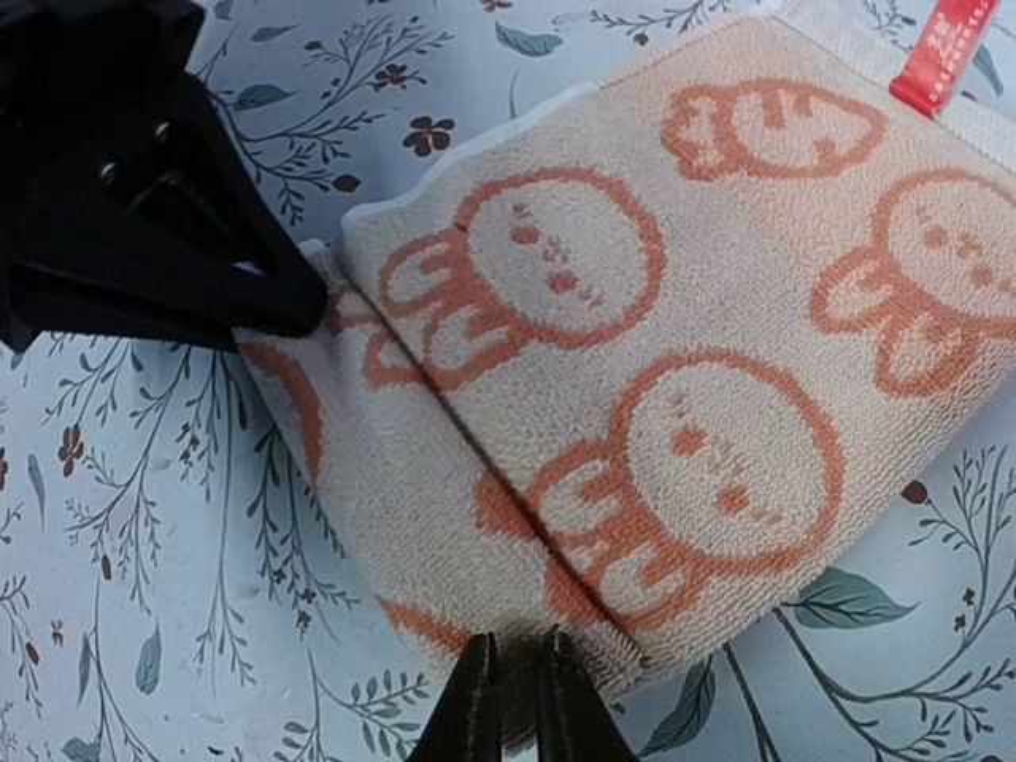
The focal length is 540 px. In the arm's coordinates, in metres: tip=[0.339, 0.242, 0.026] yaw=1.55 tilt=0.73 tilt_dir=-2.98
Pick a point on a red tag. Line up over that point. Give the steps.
Red tag: at (929, 80)
Where the gripper would land: (517, 654)
Gap right in the picture ≈ 0.116 m
Gap up in the picture ≈ 0.125 m
Picture right, in the arm's axes = (cos(yaw), sin(yaw)) = (cos(1.55), sin(1.55)) = (0.021, 1.000)
Picture up, in the arm's axes = (-sin(yaw), cos(yaw)) = (-1.000, 0.021)
Move = gap right * picture right + gap up * picture up = 0.116 * (0.021, 1.000) + 0.125 * (-1.000, 0.021) = (-0.123, 0.119) m
Goal = tip + move = (0.339, 0.242) + (-0.123, 0.119) = (0.216, 0.361) m
Distance to move = sqrt((-0.123)^2 + 0.119^2) = 0.171 m
Lined up to begin with (within 0.02 m)? 0.171 >= 0.02, so no
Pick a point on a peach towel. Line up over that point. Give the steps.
Peach towel: at (626, 372)
Where the gripper would land: (517, 654)
Gap right in the picture ≈ 0.023 m
Gap up in the picture ≈ 0.054 m
Picture right, in the arm's axes = (cos(yaw), sin(yaw)) = (cos(1.55), sin(1.55)) = (0.021, 1.000)
Picture up, in the arm's axes = (-sin(yaw), cos(yaw)) = (-1.000, 0.021)
Move = gap right * picture right + gap up * picture up = 0.023 * (0.021, 1.000) + 0.054 * (-1.000, 0.021) = (-0.054, 0.024) m
Goal = tip + move = (0.339, 0.242) + (-0.054, 0.024) = (0.285, 0.266) m
Distance to move = sqrt((-0.054)^2 + 0.024^2) = 0.059 m
Lined up to begin with (within 0.02 m)? 0.059 >= 0.02, so no
